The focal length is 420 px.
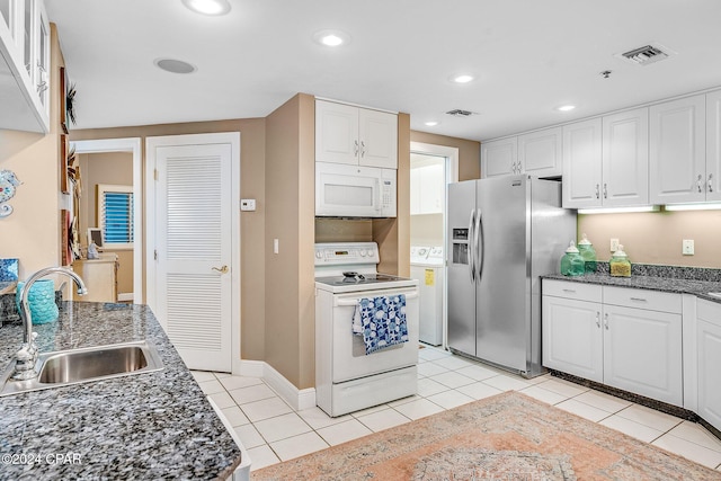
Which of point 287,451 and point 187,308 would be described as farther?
point 187,308

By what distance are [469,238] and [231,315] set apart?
7.64 ft

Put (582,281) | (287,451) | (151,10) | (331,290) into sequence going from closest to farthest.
1. (151,10)
2. (287,451)
3. (331,290)
4. (582,281)

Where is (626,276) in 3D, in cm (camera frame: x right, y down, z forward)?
(225, 30, 352)

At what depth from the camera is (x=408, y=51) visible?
237 cm

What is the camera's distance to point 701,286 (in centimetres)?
292

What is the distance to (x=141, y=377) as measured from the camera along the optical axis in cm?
122

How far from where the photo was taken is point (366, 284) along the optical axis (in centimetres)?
299

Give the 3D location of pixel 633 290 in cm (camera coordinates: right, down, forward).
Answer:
(200, 36, 305)

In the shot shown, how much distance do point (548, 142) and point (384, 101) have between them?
1.77 m

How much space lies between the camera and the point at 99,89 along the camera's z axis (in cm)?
293

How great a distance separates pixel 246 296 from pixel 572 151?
10.7 ft

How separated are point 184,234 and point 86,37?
193 cm

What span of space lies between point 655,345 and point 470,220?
175 cm

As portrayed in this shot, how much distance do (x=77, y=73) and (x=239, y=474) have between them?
9.14ft

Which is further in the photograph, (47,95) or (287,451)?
(287,451)

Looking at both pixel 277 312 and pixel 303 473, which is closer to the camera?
pixel 303 473

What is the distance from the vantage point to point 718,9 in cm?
193

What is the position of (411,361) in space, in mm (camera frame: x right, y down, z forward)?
(395, 928, 3205)

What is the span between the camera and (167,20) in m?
2.03

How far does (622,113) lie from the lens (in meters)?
3.42

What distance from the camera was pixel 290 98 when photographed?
317 cm

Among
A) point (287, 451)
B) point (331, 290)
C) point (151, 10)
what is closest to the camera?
point (151, 10)
